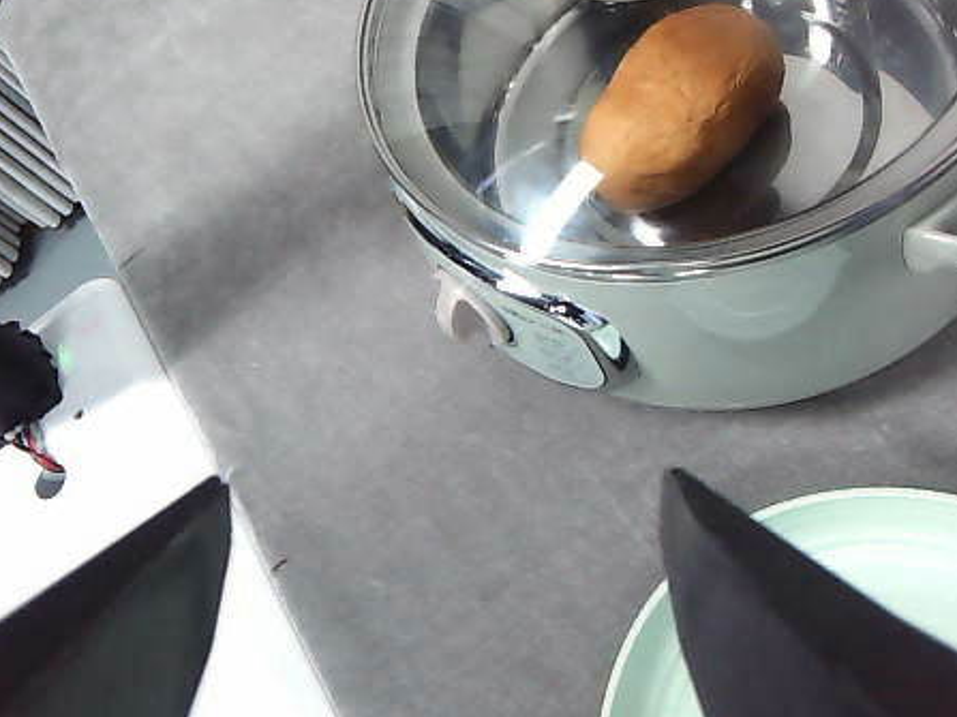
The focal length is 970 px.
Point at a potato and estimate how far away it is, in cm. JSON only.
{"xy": [692, 88], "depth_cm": 36.3}
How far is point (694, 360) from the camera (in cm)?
34.0
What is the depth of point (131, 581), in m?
0.095
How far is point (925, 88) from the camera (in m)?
0.382
